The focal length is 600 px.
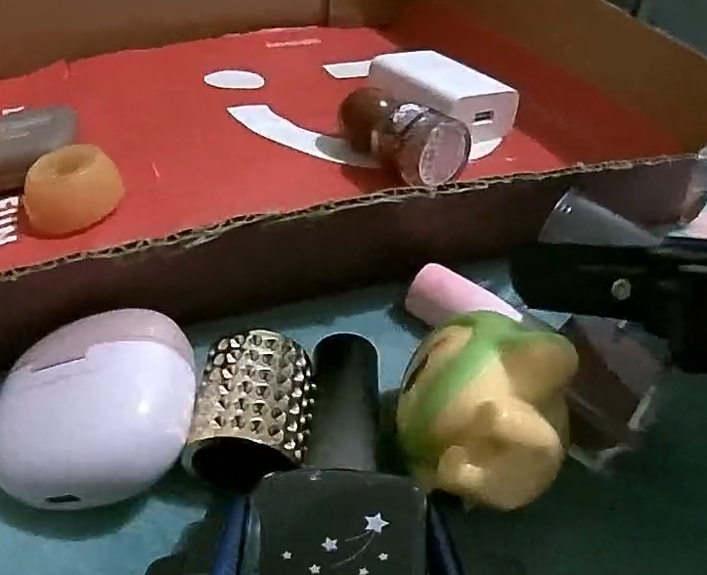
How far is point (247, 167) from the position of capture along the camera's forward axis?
0.231 meters

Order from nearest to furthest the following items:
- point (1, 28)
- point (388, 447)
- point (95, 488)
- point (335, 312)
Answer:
1. point (95, 488)
2. point (388, 447)
3. point (335, 312)
4. point (1, 28)

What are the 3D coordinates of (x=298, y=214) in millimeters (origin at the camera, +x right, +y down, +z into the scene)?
(-13, -17, 141)

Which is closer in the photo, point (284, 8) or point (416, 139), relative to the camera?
point (416, 139)

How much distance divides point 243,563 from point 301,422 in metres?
0.034

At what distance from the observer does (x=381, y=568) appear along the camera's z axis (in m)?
0.098

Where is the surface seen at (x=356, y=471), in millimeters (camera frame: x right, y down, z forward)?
(1, 36, 114)

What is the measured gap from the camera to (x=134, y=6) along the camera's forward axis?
1.069 ft

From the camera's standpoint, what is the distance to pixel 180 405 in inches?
4.39

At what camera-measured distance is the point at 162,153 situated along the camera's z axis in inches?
9.29

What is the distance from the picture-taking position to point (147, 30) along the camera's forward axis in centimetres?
33.9

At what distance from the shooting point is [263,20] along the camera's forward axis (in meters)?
0.368

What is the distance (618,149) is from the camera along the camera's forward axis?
26.0 cm

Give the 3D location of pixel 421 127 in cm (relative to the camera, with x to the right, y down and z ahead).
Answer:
(2.5, -5.8, 21.4)

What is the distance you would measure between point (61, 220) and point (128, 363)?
0.099 m

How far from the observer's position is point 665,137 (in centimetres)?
24.5

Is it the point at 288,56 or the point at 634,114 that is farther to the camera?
the point at 288,56

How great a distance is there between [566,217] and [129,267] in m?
0.117

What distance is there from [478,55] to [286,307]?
240 mm

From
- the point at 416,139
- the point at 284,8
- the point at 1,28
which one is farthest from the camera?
the point at 284,8

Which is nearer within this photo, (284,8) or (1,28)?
(1,28)

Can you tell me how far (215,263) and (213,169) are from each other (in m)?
0.096

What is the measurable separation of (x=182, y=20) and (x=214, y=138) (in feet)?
0.497
